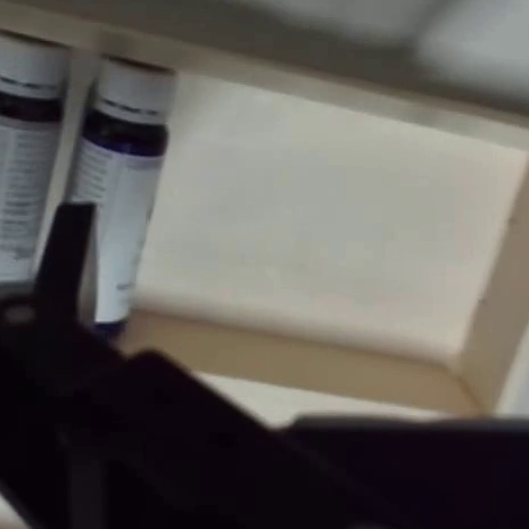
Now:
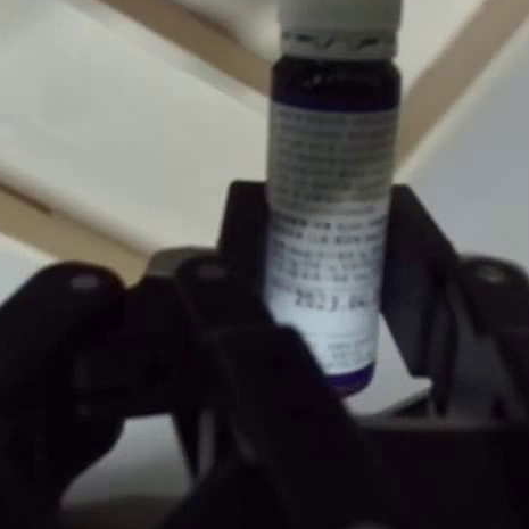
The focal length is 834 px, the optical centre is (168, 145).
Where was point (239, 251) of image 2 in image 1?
on the gripper
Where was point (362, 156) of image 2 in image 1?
moved
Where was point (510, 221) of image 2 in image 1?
out of view
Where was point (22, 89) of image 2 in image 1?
hidden
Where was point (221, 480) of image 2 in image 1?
on the gripper
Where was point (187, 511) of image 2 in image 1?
on the gripper
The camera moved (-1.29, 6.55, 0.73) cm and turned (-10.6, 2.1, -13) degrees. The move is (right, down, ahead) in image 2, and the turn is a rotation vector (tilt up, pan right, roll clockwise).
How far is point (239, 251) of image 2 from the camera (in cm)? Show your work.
Same point in image 1: it moves with the camera, so can't triangulate
Depth by eye ≈ 14.0 cm
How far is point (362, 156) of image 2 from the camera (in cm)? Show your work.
Same point in image 1: it moved, so can't triangulate
Depth by eye ≈ 15.1 cm
